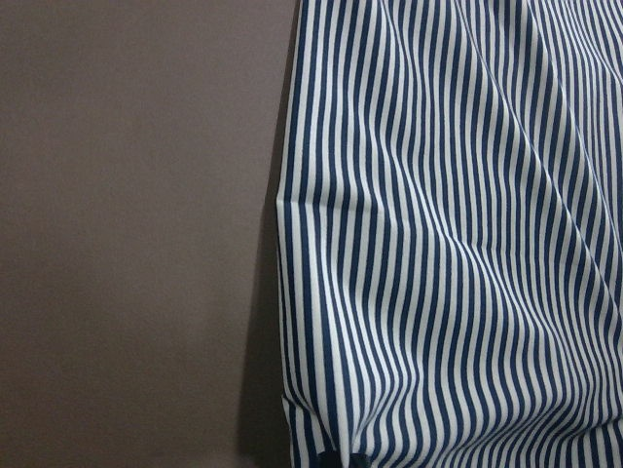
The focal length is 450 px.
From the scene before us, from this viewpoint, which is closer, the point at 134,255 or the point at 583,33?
the point at 134,255

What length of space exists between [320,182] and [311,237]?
0.94 inches

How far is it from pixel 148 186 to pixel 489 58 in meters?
0.188

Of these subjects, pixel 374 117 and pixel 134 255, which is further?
pixel 374 117

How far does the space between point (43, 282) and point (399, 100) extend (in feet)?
0.551

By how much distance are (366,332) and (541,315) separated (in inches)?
3.81

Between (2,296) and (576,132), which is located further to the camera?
(576,132)

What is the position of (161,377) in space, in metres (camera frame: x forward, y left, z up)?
(0.167, 0.056, -0.052)

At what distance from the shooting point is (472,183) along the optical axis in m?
0.223

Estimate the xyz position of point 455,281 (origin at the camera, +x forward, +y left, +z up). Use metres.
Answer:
(0.201, -0.063, -0.020)

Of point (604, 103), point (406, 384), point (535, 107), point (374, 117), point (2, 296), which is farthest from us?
point (604, 103)

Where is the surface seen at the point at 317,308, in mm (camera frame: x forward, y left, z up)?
(170, -2, -27)

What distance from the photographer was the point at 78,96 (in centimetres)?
17.6

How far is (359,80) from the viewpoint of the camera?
210mm

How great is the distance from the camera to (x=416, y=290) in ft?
0.640

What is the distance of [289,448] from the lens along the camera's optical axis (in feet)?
0.587

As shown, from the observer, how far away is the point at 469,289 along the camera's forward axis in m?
0.203

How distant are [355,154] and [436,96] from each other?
61 mm

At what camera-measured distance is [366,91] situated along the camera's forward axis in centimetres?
21.0

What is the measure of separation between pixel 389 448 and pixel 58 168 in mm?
163

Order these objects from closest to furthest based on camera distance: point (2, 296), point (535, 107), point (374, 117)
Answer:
1. point (2, 296)
2. point (374, 117)
3. point (535, 107)

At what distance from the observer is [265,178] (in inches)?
7.74

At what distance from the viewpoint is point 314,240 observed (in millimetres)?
184
